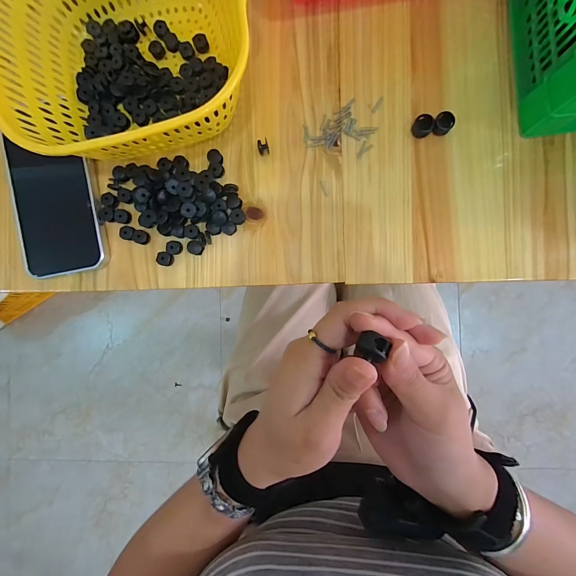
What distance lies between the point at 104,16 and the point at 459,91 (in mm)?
336

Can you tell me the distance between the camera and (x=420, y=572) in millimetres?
183

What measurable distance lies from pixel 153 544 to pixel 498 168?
1.403ft

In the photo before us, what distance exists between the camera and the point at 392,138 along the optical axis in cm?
26.6

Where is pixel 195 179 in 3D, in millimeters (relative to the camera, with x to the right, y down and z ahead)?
(-83, -98, 262)

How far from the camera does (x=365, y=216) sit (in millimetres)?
268

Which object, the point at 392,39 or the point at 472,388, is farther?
the point at 472,388

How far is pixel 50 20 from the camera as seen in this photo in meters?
0.255

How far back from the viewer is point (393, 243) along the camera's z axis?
0.266 metres

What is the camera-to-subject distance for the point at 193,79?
26.8 cm

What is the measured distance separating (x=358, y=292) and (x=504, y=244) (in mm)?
198

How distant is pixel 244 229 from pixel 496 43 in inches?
10.98

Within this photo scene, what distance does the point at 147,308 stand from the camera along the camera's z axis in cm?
105.8

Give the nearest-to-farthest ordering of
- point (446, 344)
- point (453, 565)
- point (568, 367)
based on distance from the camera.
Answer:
point (453, 565) → point (446, 344) → point (568, 367)

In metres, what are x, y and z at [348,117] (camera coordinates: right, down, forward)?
(0.056, -0.158, 0.269)

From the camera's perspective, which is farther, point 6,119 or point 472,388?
point 472,388

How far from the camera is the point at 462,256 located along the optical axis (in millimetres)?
260

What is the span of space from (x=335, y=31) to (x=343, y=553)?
42.7 centimetres

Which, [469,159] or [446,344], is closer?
[469,159]

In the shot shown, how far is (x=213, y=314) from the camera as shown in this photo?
3.329ft

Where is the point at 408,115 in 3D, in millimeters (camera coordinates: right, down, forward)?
(110, -158, 265)

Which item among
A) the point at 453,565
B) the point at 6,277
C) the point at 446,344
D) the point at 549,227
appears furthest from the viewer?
the point at 446,344

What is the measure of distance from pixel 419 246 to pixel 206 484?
255 millimetres
